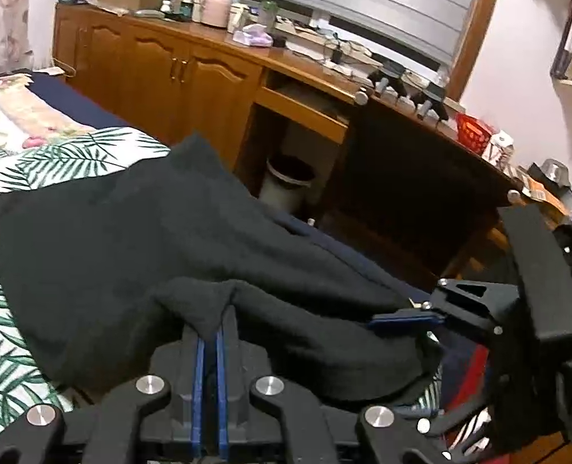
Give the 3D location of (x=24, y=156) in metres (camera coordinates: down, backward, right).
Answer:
(-0.085, -0.300, -0.278)

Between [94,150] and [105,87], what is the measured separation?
157.0 centimetres

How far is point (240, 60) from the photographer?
123.6cm

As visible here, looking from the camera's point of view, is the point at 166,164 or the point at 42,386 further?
the point at 166,164

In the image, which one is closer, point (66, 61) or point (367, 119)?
point (367, 119)

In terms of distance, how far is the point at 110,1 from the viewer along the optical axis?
1.36m

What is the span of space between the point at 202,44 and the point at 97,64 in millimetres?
725

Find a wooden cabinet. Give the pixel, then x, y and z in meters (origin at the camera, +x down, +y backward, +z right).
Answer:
[163, 69], at (-0.729, -1.386, -0.514)

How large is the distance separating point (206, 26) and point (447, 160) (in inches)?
52.85

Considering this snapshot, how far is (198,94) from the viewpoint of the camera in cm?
136.3

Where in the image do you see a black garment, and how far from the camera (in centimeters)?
(117, 246), 24.1 centimeters

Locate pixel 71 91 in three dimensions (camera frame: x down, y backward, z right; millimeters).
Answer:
(-547, -1082, -784)

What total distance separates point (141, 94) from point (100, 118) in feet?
2.00

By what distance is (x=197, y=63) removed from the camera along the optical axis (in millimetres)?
1303

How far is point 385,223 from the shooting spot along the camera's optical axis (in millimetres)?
919

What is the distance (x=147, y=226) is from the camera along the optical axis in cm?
25.6

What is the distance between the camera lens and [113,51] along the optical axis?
1458 mm

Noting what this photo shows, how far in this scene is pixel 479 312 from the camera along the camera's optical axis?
0.670 ft

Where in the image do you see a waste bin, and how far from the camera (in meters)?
[286,183], 1.495 meters
